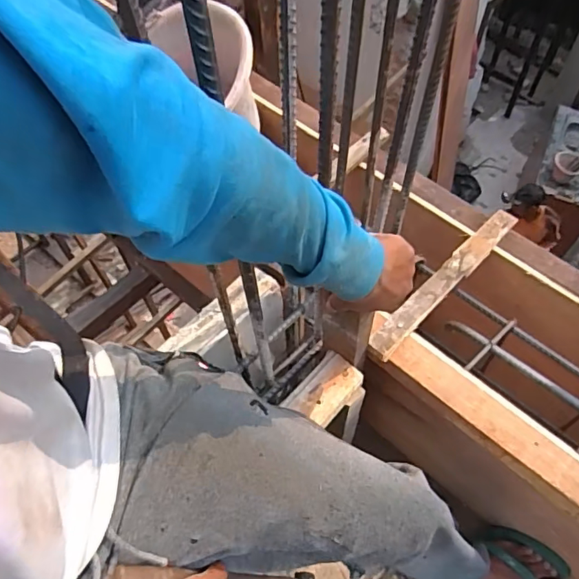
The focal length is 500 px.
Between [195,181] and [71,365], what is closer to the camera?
[195,181]

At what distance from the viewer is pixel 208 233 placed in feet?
1.092

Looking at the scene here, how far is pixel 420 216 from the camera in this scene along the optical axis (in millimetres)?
827

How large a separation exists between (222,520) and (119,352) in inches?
8.65

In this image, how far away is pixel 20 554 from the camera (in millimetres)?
302

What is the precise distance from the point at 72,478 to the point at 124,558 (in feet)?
0.390

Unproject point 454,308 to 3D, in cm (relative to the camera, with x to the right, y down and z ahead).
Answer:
(26.6, 3.1, 79.8)

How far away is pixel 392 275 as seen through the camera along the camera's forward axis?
18.57 inches

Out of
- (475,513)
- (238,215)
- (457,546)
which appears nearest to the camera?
(238,215)

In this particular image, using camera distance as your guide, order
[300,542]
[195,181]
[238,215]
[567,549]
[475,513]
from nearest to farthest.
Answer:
[195,181], [238,215], [300,542], [567,549], [475,513]

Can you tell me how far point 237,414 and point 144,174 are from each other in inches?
12.46

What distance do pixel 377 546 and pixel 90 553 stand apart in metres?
0.273

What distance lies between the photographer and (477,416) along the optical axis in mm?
621

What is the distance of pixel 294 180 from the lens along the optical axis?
0.352 meters

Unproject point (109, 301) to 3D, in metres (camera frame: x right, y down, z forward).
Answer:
(-0.438, 0.035, 1.273)

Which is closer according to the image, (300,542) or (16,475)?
(16,475)

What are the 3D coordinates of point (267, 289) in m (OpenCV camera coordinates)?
(-0.030, 0.003, 0.761)

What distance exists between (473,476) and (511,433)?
0.246 metres

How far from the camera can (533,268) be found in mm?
754

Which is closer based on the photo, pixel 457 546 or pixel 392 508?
pixel 392 508

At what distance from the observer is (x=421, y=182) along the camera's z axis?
854 mm

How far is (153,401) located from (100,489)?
0.326ft

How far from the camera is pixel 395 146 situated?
0.566 m
